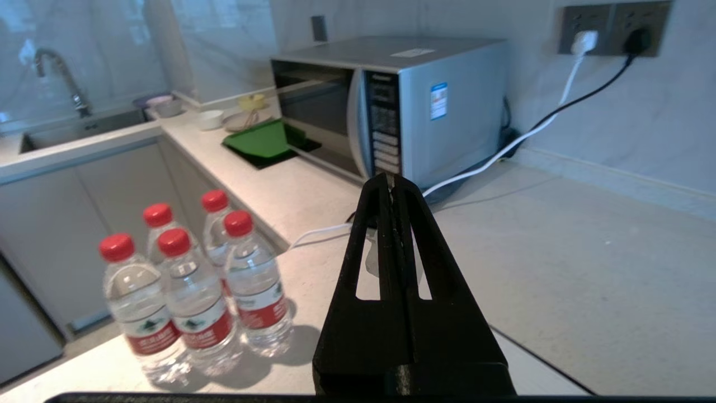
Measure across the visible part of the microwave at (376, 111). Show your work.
True size ≈ 53.1 cm
Edge pixels: (280, 109), (501, 114)
Size in the image = √((501 - 280)² + (114 - 109)²) = 221 px
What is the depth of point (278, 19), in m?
1.428
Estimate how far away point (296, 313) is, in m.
0.537
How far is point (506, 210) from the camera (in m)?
0.706
